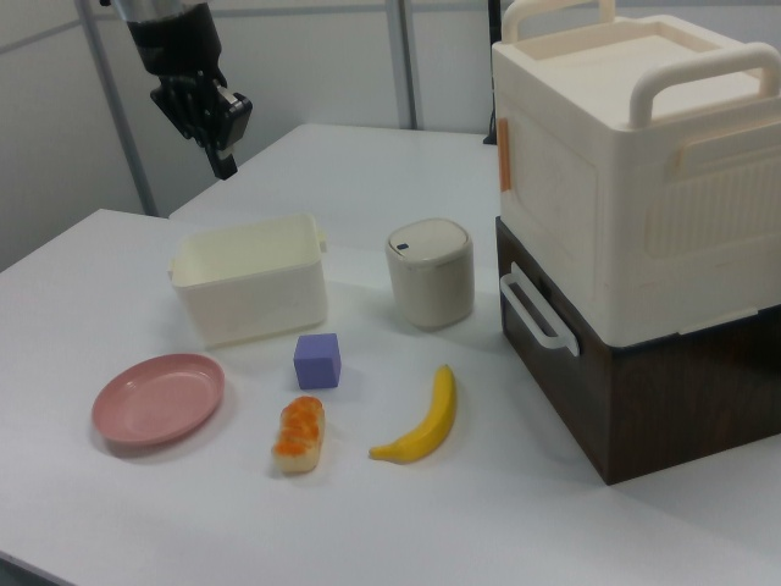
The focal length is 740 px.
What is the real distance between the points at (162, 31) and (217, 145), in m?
0.129
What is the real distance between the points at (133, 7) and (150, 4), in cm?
1.6
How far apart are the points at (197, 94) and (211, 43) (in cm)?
5.1
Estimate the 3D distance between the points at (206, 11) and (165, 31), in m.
0.045
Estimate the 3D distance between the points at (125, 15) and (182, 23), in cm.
4.8
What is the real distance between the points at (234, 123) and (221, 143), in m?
0.033
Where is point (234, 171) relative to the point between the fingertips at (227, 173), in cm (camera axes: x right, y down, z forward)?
1.0, -0.1, -1.1
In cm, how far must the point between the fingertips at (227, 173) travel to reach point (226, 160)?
2.8
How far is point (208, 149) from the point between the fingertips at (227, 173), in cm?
3.7
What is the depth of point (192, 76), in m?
0.696
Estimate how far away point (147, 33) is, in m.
0.654
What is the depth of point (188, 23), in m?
0.656
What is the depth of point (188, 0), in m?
0.638
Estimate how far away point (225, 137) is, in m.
0.724
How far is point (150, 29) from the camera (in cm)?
65.4
